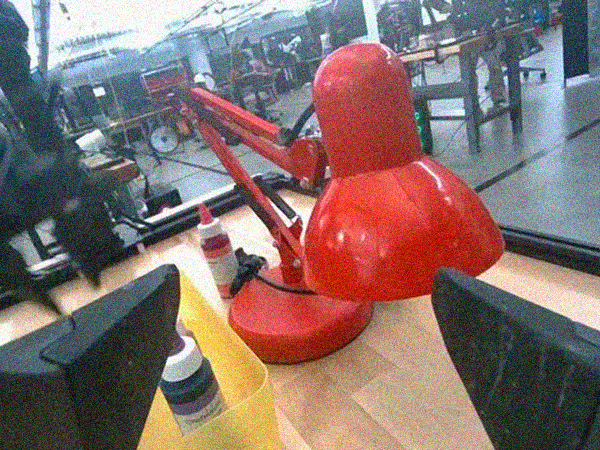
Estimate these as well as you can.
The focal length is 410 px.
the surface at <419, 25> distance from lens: 3.16 m
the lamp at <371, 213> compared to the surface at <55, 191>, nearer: The lamp at <371, 213>
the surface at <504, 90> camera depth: 3.64 m
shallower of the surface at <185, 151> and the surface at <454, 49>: The surface at <454, 49>
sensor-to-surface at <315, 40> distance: 3.95 m
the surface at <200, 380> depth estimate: 0.26 m
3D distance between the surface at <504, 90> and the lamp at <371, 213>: 4.00 m
